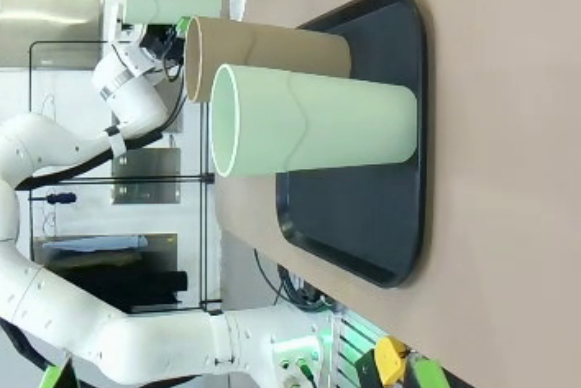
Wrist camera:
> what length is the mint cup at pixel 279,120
171 millimetres.
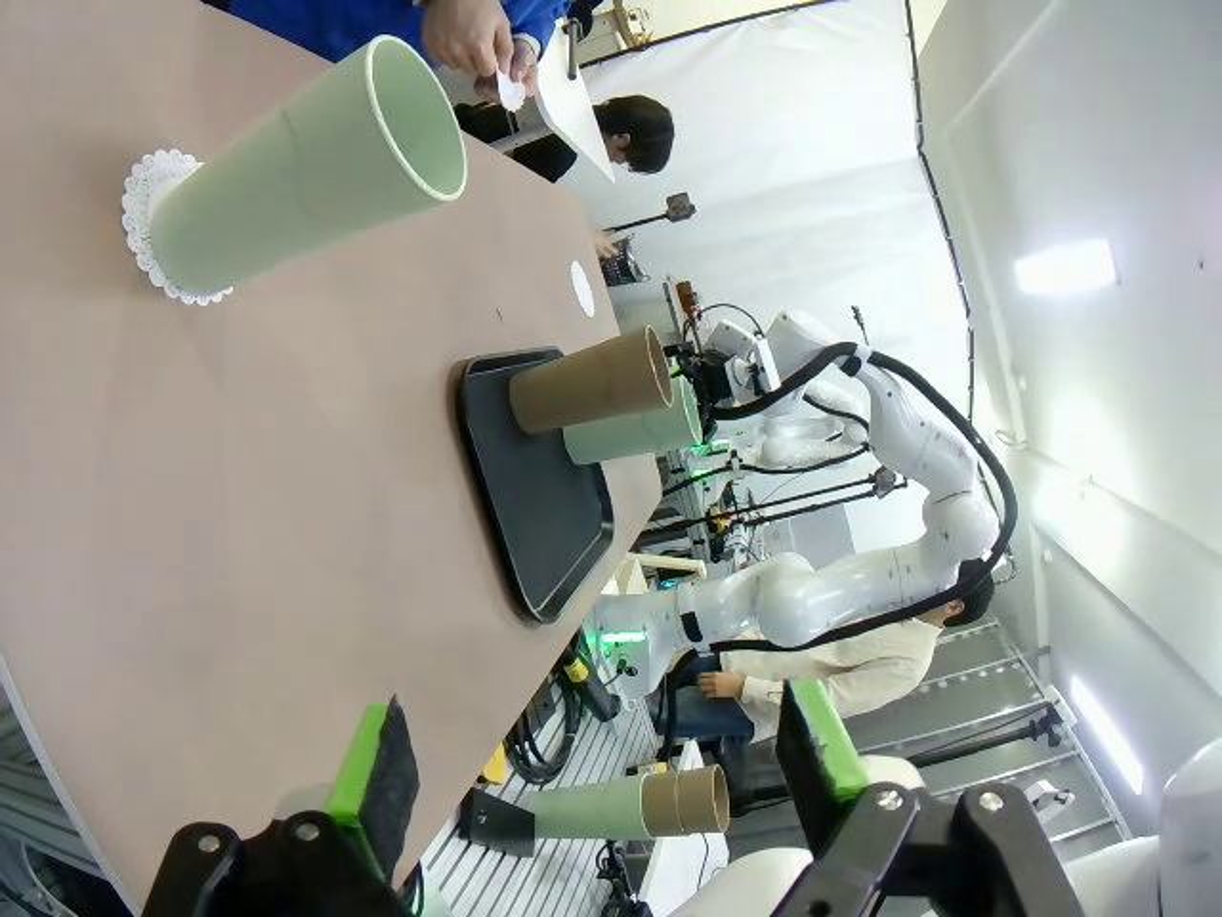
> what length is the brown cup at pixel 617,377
163 millimetres.
